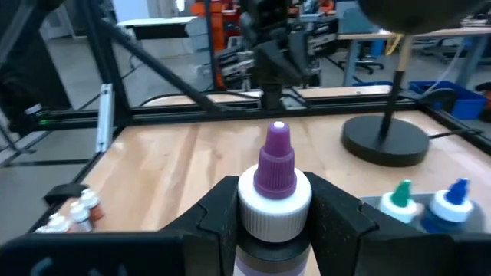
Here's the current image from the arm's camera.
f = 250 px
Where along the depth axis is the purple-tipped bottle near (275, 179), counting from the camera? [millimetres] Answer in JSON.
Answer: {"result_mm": 81}
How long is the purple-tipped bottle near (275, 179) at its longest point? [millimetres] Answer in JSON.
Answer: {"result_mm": 26}
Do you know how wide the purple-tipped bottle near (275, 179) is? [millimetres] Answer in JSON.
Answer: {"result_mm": 11}
